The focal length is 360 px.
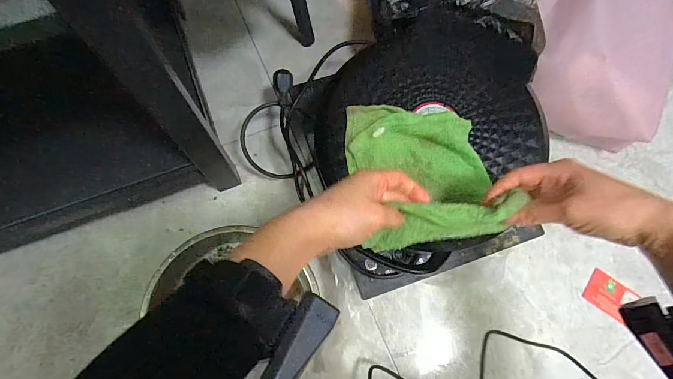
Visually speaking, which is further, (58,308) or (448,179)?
(58,308)

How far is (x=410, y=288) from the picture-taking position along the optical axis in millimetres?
544

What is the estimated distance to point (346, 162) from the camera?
44.0 cm

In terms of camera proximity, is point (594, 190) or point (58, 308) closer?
point (594, 190)

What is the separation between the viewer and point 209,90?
0.637 metres

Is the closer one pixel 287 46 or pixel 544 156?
pixel 544 156

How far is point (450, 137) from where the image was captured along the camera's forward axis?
420mm

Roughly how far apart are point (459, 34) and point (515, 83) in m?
0.107

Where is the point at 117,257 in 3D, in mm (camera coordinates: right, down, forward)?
(-330, 103, 546)

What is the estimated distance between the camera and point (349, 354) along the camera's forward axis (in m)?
0.510

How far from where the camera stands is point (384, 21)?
549 mm

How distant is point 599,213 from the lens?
0.299 metres

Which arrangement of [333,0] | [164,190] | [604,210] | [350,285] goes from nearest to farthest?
[604,210] < [350,285] < [164,190] < [333,0]

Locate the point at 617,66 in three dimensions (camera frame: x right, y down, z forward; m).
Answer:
(0.395, -0.173, 0.509)

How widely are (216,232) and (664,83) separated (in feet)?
2.253

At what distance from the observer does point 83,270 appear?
53.9cm

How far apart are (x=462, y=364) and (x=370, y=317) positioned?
0.469 ft

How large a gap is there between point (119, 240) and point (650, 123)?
82.5 centimetres

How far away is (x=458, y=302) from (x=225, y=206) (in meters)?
0.389

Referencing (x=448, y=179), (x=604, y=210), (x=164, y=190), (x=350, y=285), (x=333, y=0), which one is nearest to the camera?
(x=604, y=210)

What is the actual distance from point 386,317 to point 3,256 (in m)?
0.569

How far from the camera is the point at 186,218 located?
22.41 inches

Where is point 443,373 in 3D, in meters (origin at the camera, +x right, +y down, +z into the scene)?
(0.151, 0.260, 0.511)
